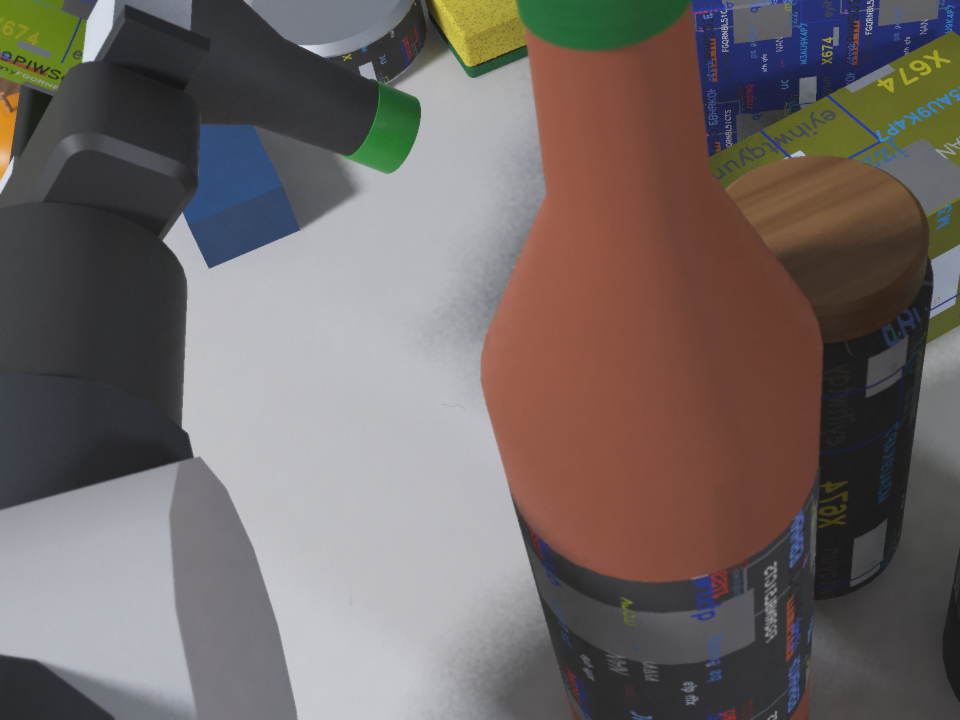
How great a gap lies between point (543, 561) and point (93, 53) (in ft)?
0.606

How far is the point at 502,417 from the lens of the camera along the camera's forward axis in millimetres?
299

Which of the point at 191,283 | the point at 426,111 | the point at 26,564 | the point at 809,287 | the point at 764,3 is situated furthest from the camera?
the point at 426,111

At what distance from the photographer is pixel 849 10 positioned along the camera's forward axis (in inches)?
20.45

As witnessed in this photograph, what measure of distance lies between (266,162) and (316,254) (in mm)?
46

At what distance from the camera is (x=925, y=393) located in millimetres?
510

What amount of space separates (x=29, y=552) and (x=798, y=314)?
0.166 metres

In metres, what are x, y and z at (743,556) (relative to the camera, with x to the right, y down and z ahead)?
(0.059, 0.044, 0.311)

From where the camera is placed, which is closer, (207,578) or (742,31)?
(207,578)

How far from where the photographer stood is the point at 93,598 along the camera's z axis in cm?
26.8

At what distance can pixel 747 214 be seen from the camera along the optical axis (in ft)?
1.223

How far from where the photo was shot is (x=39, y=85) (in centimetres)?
43.6

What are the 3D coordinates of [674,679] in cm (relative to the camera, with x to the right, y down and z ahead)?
(5.0, 8.1, 35.1)

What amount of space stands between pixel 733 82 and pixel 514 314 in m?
0.293

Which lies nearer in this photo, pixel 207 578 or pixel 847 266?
pixel 207 578

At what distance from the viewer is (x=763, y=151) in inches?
19.50

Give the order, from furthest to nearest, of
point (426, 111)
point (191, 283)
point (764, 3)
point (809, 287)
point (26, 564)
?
point (426, 111) > point (191, 283) > point (764, 3) > point (809, 287) > point (26, 564)

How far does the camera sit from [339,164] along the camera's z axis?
64.2 centimetres

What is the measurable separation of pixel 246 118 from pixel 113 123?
121 mm

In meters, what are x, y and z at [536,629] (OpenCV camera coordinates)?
(0.020, 0.093, 0.477)

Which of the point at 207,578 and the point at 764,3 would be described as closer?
the point at 207,578

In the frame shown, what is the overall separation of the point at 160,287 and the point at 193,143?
3.9 centimetres

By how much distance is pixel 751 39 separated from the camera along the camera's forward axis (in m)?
0.531
